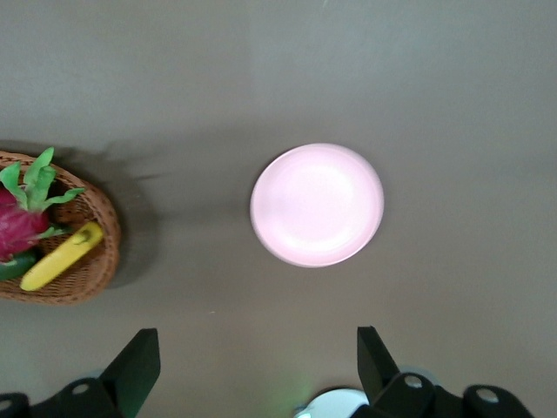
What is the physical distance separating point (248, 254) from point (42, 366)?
1.647 feet

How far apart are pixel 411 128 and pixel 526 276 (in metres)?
0.337

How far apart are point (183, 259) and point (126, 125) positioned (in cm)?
23.6

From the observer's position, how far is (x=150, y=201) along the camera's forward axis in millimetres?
548

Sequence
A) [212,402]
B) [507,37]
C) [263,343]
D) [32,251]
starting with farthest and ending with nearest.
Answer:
1. [212,402]
2. [263,343]
3. [32,251]
4. [507,37]

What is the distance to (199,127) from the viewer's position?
0.505 meters

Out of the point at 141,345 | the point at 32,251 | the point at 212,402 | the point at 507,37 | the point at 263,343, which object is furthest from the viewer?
the point at 212,402

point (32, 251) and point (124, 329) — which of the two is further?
point (124, 329)

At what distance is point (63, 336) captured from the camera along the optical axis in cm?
65.0

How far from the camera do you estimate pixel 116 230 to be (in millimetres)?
520

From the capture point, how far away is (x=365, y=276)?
583mm

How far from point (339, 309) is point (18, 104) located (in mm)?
613

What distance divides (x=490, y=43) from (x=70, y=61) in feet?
1.926

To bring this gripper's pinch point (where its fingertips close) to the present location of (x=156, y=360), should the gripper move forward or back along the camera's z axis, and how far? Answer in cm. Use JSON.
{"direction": "back", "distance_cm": 1.9}

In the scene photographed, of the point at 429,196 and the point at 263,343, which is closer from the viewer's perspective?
the point at 429,196

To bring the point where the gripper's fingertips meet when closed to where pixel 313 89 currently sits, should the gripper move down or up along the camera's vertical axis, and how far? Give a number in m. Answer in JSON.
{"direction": "up", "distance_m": 0.233}

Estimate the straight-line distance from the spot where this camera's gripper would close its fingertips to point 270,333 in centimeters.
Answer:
49.8

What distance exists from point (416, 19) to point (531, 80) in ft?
0.610

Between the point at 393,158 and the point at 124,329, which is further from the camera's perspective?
the point at 124,329

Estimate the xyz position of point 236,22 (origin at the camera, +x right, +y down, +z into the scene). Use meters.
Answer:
(-0.060, -0.256, 0.455)

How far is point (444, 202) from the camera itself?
0.533m

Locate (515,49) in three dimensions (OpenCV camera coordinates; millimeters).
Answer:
(321, -220, 455)

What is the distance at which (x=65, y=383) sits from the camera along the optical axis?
0.690m

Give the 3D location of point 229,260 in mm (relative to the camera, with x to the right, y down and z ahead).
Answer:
(-88, 87, 580)

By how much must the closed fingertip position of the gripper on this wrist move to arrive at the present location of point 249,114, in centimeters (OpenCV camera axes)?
(-3.5, -20.1, 33.3)

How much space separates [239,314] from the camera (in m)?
0.618

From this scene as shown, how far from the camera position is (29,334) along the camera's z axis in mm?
651
